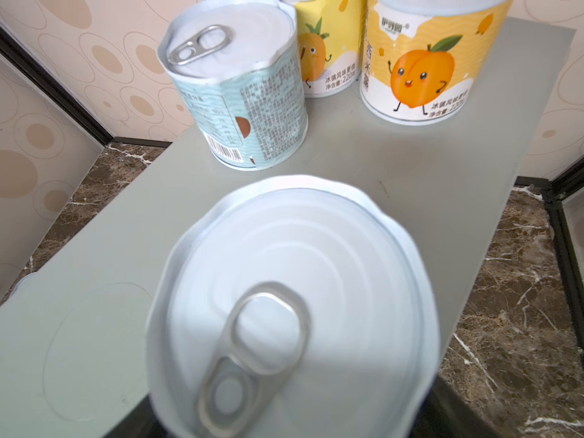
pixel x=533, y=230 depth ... 454 millimetres
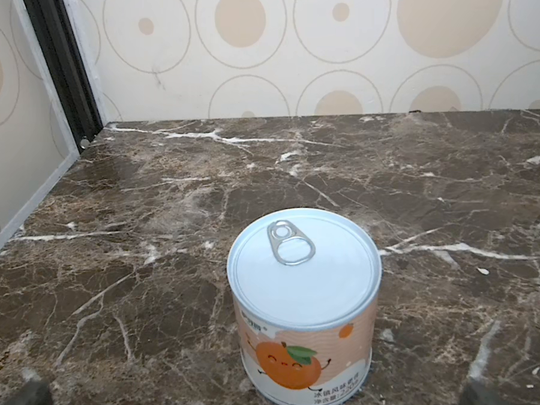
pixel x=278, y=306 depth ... 184 millimetres
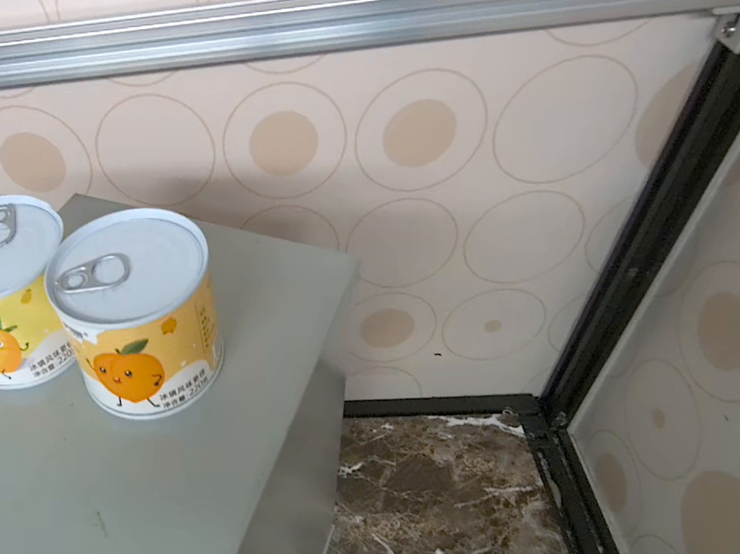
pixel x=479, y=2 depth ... 433 millimetres
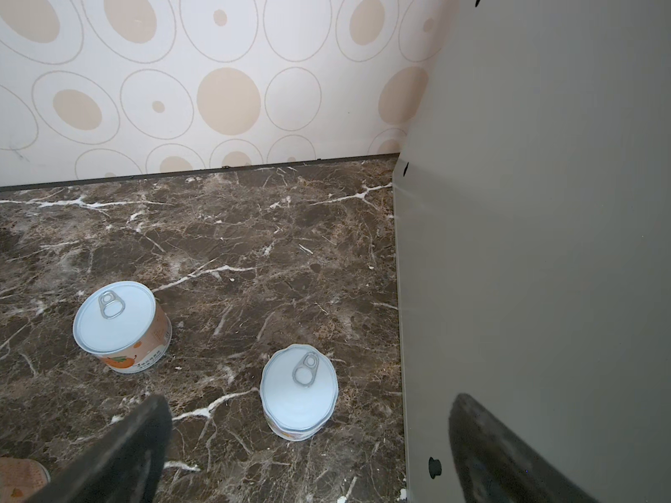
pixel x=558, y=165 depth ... 177 millimetres
